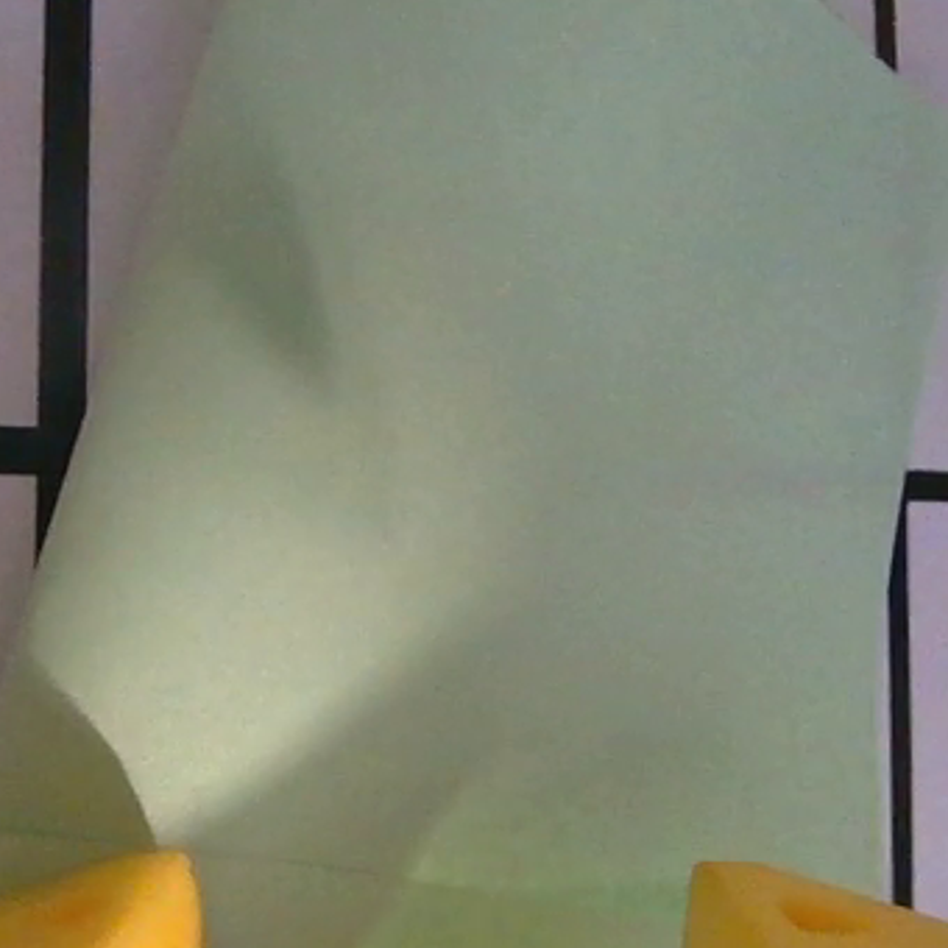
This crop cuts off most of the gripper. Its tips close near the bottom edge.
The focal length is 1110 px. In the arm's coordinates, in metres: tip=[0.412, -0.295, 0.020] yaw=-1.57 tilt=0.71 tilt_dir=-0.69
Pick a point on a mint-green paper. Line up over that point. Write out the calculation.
Mint-green paper: pixel (458, 595)
Going straight down, the gripper lands at: (378, 881)
Error right in the image ~ 0.009 m
Error up in the image ~ 0.027 m
Image right, in the arm's axes = (cos(yaw), sin(yaw)) = (cos(-1.57), sin(-1.57)) = (0.001, -1.000)
Image up, in the arm's axes = (-sin(yaw), cos(yaw)) = (1.000, 0.001)
Move = error right * image right + error up * image up = 0.009 * (0.001, -1.000) + 0.027 * (1.000, 0.001) = (0.027, -0.009) m
Goal = tip + move = (0.412, -0.295) + (0.027, -0.009) = (0.439, -0.304) m
Length of the move = sqrt(0.027**2 + (-0.009)**2) = 0.028 m
Lined up before moving (within 0.02 m)? 0.028 >= 0.02, so no
